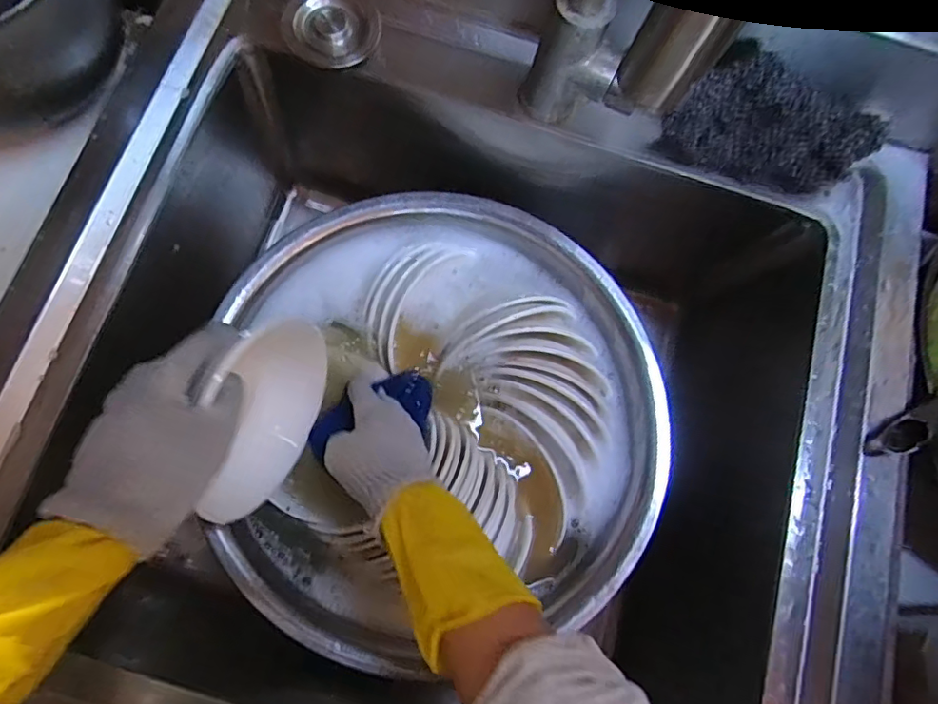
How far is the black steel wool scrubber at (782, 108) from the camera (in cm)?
45.3
